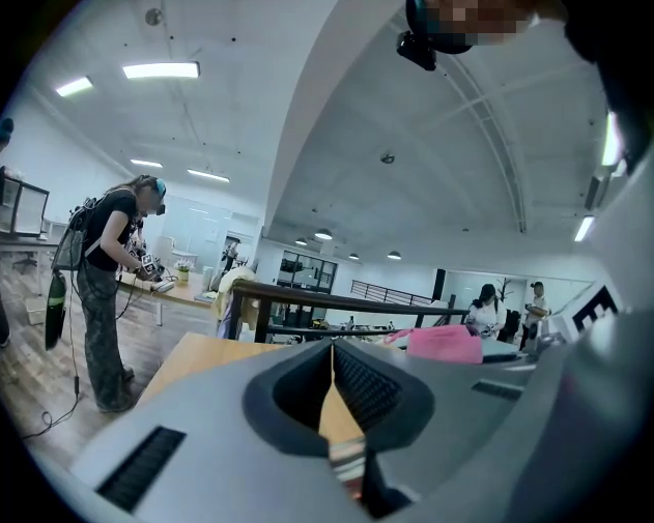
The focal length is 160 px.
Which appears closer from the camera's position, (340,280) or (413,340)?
(413,340)

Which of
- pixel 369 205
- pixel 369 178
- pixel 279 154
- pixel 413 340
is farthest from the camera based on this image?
pixel 369 205

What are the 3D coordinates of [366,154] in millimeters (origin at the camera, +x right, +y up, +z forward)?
(750, 2051, 2589)

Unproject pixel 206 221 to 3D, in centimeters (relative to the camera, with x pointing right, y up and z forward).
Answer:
(-374.1, 125.4, 407.6)

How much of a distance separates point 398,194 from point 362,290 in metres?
4.16

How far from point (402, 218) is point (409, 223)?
16.21 inches

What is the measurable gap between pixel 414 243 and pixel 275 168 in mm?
5242

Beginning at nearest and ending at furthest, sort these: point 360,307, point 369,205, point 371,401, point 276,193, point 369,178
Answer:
point 371,401, point 360,307, point 276,193, point 369,178, point 369,205

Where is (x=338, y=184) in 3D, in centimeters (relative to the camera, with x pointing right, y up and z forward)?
(29.2, 199.3, 378.2)

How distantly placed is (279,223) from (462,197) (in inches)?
239.83

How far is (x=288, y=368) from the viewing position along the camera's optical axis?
68 millimetres

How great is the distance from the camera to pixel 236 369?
6.2 centimetres

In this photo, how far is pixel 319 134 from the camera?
2.33 m

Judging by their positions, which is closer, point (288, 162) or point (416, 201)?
point (288, 162)

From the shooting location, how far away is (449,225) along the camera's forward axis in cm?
405.5

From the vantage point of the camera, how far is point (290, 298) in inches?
32.73

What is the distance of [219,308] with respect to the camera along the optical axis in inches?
28.54

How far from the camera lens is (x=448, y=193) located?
2.82 meters

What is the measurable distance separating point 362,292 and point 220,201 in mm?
6302

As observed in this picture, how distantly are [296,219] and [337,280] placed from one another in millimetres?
3027

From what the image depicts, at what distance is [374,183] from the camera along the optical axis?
3.38m

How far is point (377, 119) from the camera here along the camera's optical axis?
1.78 meters

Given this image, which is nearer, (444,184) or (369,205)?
(444,184)
